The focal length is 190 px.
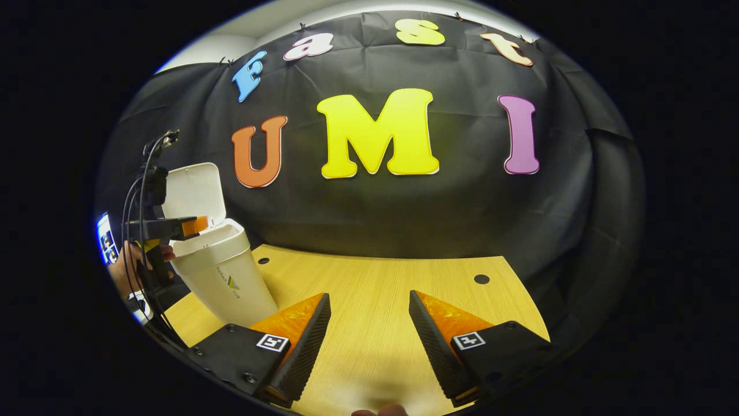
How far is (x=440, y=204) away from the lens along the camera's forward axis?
50.7cm

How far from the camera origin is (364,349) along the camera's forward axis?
290 millimetres

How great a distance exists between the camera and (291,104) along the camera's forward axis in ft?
1.582

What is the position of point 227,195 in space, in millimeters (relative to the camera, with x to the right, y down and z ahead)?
(-671, -100, 665)

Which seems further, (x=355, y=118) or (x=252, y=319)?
(x=355, y=118)

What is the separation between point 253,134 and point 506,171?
2.888 ft

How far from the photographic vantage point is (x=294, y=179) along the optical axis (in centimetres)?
57.3

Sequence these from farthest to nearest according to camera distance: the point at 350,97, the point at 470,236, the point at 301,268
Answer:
the point at 301,268 > the point at 470,236 > the point at 350,97

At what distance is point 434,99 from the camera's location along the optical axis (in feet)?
1.300

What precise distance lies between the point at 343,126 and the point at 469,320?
552 mm

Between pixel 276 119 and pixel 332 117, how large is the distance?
0.753 feet

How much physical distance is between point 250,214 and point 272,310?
19.34 inches

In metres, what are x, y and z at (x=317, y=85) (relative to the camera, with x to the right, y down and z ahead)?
(-0.176, -0.480, 0.448)

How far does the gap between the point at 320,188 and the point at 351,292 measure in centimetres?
37.4

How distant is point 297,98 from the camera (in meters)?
0.473

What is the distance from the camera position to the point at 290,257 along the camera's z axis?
68.8 cm

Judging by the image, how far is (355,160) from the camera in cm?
50.8

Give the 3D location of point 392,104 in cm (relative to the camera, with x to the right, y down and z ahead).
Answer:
(6.3, -34.6, 42.5)

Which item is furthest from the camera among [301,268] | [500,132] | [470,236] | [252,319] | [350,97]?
[301,268]

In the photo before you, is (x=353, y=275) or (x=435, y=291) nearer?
(x=435, y=291)

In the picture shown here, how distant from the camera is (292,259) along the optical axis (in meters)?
0.670

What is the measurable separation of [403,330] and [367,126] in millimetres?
604

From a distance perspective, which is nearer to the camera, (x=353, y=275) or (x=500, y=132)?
(x=500, y=132)
